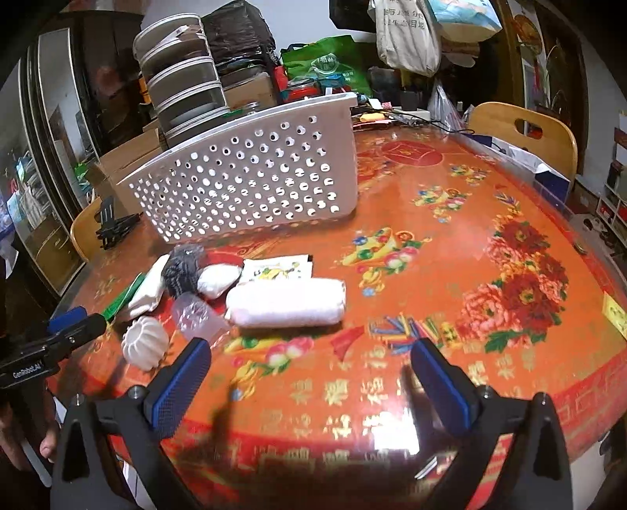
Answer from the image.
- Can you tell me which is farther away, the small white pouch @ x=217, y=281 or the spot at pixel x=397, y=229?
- the spot at pixel x=397, y=229
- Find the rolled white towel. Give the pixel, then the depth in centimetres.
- x=286, y=301, 15.0 centimeters
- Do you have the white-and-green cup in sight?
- no
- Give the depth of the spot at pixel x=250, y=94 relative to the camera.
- 85.4 centimeters
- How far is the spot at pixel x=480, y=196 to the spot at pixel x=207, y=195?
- 31.7 centimeters
